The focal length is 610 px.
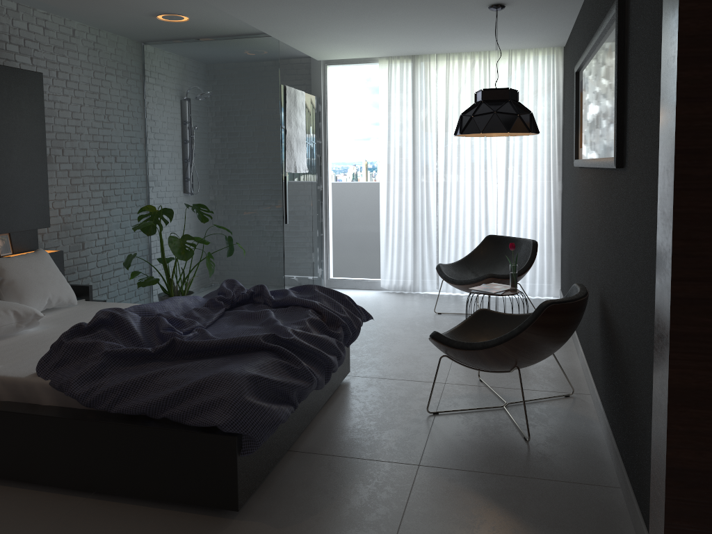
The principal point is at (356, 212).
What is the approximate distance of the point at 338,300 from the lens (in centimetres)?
363

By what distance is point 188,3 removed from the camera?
4.47 m

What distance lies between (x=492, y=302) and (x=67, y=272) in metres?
3.84

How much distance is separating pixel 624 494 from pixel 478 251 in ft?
11.2

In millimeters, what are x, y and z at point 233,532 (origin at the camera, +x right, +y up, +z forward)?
(-454, -1194, 2286)

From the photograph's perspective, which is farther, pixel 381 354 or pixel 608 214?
pixel 381 354

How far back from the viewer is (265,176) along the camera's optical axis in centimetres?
566

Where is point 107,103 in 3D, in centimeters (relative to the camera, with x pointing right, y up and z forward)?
(-218, 95, 538)

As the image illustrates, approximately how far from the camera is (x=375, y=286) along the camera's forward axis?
6718 millimetres

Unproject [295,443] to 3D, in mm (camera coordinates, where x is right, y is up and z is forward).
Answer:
(-299, -1137, 3021)

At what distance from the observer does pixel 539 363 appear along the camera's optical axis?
419 centimetres

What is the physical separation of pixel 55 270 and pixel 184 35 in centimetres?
254

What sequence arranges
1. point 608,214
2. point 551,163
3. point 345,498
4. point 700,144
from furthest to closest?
point 551,163 → point 608,214 → point 345,498 → point 700,144

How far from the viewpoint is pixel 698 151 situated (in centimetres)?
94

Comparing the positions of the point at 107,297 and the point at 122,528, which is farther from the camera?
the point at 107,297

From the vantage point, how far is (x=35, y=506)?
2.48m

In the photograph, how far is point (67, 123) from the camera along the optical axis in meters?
4.90

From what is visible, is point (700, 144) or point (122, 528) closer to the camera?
point (700, 144)

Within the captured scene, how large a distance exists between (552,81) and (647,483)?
4615mm

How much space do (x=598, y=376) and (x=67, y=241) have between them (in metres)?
4.00

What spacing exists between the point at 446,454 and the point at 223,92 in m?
3.96

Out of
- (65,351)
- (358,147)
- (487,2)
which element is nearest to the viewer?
(65,351)

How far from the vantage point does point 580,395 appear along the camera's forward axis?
11.8ft
